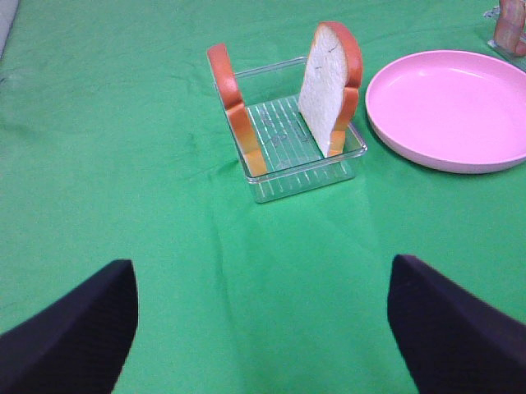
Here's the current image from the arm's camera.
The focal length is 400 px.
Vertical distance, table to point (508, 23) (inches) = 2
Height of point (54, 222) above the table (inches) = 0
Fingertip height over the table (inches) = 10
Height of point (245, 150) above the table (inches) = 2
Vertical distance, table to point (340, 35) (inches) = 5
